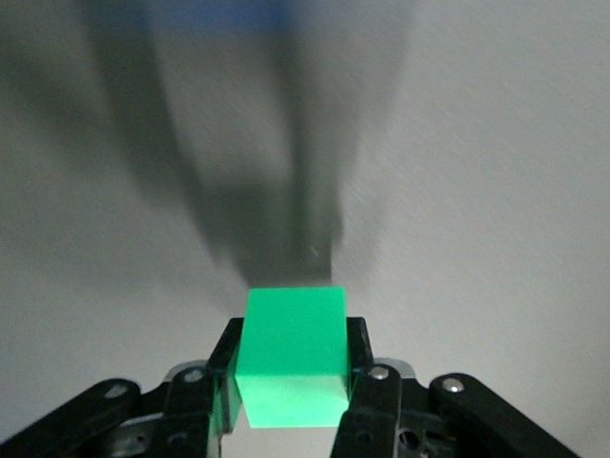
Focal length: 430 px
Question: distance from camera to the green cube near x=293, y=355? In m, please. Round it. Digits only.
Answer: 0.13

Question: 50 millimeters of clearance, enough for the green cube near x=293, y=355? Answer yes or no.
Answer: Yes.

